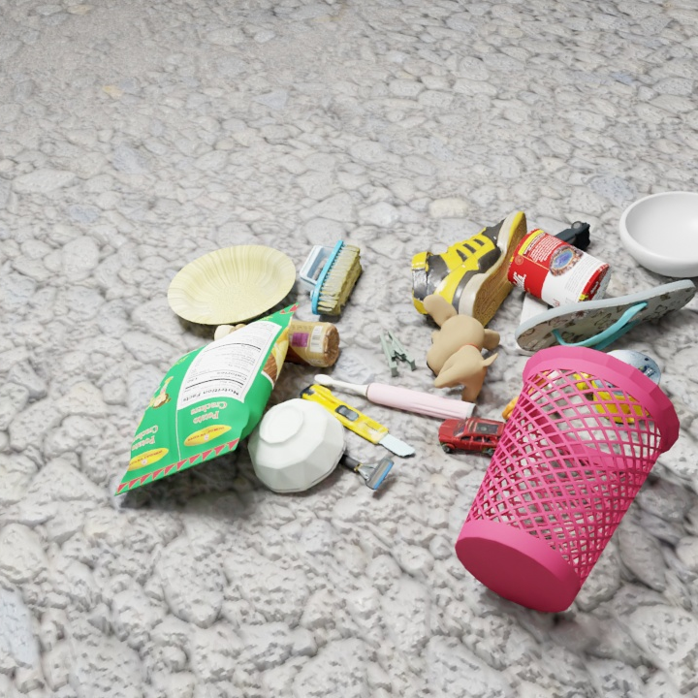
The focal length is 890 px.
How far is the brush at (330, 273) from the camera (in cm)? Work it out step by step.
Edges: (337, 240), (337, 315)
Actual size parallel to the image plane ≈ 10.9 cm
Size in pixels = 315 - 240 = 75 px
Depth = focal length * actual size / size in pixels = 890 * 10.9 / 75 = 129.3 cm
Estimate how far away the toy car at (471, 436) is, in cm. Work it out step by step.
Edges: (438, 429), (502, 434)
Actual size parallel to the image plane ≈ 7.7 cm
Size in pixels = sqrt((502 - 438)^2 + (434 - 429)^2) = 64 px
Depth = focal length * actual size / size in pixels = 890 * 7.7 / 64 = 107.1 cm
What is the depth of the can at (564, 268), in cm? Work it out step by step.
Edges: (515, 251), (603, 296)
Actual size parallel to the image plane ≈ 13.6 cm
Size in pixels = sqrt((603 - 515)^2 + (296 - 251)^2) = 99 px
Depth = focal length * actual size / size in pixels = 890 * 13.6 / 99 = 122.3 cm
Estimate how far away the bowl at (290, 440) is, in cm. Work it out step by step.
Edges: (247, 445), (346, 445)
Actual size parallel to the image plane ≈ 11.6 cm
Size in pixels = 346 - 247 = 99 px
Depth = focal length * actual size / size in pixels = 890 * 11.6 / 99 = 104.3 cm
